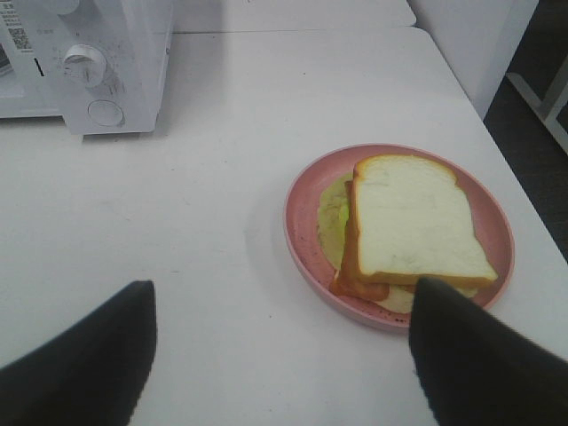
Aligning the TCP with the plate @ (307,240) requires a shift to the right.
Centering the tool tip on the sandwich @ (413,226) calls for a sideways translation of 11.6 cm right.
